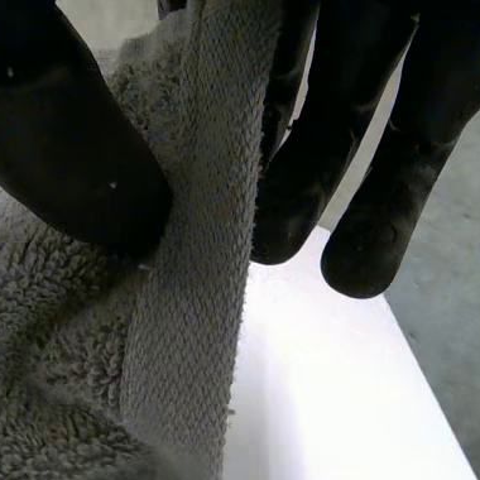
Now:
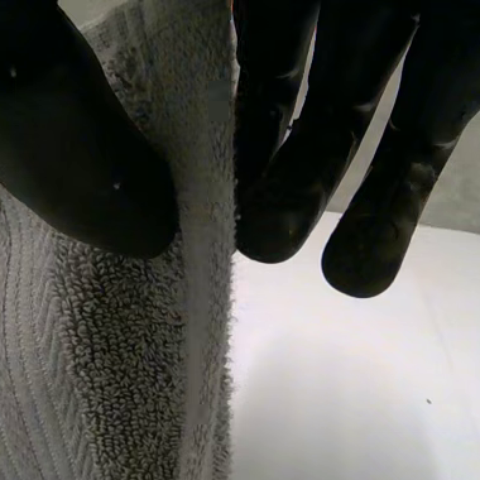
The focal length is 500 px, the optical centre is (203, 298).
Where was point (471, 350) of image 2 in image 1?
[293, 357]
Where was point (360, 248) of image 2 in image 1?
on the gripper
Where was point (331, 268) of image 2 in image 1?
on the gripper
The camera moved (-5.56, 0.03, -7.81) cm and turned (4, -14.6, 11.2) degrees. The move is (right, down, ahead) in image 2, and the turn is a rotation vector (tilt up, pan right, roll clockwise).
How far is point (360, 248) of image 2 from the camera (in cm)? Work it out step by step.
In image 1: it moves with the camera, so can't triangulate
Depth ~ 11.3 cm
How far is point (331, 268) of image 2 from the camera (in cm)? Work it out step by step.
In image 1: it moves with the camera, so can't triangulate
Depth ~ 11.7 cm
